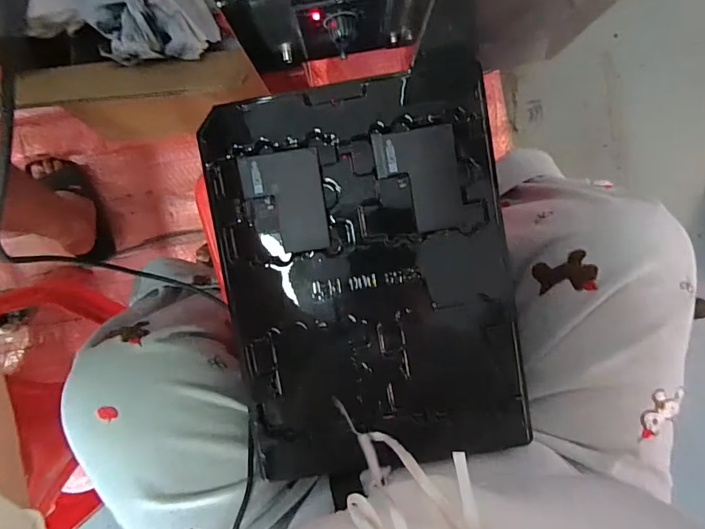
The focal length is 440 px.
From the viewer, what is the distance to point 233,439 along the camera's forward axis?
406 millimetres

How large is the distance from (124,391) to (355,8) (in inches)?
14.06

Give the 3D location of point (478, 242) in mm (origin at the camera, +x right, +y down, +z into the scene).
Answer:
(95, -16, 335)

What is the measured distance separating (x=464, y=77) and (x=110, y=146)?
2.755 feet

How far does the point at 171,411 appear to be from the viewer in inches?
15.52

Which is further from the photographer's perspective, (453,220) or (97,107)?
(97,107)

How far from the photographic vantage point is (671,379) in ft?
1.334

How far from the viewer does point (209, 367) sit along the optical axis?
43.5cm

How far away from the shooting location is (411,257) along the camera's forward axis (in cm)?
34.2

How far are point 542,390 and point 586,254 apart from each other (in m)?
0.136

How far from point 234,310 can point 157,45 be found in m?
0.459

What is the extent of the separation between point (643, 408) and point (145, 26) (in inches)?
28.13

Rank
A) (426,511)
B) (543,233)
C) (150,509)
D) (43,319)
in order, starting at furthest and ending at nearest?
(43,319)
(543,233)
(150,509)
(426,511)

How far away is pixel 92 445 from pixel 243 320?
0.185 meters

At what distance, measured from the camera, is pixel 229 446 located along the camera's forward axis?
0.403 m

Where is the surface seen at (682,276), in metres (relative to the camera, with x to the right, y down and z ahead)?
(0.296, 0.011, 0.399)

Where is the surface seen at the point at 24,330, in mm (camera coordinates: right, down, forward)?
(-757, 153, 1025)

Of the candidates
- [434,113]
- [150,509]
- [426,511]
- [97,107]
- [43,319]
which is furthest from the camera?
[43,319]

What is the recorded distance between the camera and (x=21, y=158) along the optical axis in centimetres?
93.3

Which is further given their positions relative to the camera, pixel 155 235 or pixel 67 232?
pixel 155 235

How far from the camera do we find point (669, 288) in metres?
0.394

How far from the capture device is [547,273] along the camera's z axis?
447 millimetres

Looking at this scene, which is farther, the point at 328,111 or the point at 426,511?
the point at 328,111
